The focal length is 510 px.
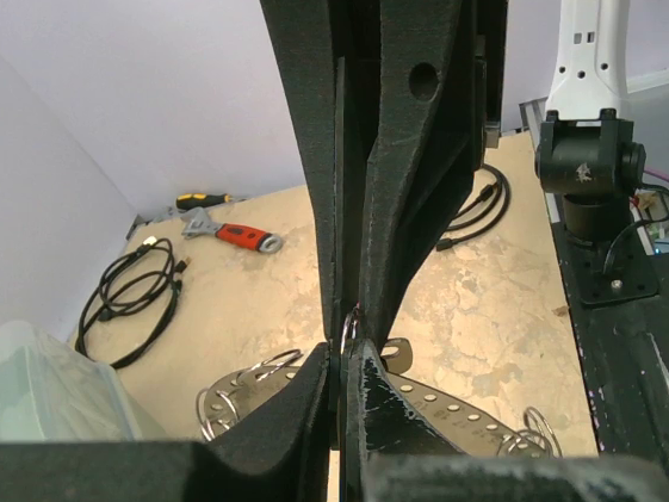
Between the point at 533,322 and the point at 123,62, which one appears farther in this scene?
the point at 123,62

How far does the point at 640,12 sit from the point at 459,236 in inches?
14.88

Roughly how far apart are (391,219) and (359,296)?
24 millimetres

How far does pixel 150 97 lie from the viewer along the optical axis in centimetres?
84.9

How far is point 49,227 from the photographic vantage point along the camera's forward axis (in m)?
0.849

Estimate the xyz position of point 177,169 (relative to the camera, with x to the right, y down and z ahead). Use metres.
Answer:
(-0.280, -0.145, 0.946)

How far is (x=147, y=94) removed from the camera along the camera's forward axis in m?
0.845

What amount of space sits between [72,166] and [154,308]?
1.077 ft

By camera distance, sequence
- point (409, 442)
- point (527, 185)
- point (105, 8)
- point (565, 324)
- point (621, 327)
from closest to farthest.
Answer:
point (409, 442)
point (621, 327)
point (565, 324)
point (527, 185)
point (105, 8)

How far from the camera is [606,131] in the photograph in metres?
0.411

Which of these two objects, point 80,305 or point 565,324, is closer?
point 565,324

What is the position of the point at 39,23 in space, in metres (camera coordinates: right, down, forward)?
(-0.431, -0.335, 0.791)

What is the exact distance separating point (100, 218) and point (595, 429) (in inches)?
33.83

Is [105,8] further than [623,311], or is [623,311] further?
[105,8]

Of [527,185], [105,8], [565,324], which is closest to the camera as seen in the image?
[565,324]

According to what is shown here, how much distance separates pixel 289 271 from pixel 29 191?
17.51 inches

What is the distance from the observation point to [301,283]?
67.3 cm

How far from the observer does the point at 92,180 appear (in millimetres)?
945

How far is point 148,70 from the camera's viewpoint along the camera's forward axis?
0.814 metres

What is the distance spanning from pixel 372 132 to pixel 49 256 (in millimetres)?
827

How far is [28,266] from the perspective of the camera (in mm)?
800

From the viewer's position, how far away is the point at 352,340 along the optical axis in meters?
0.145

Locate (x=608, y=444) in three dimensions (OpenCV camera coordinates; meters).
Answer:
(0.216, 0.152, 0.382)
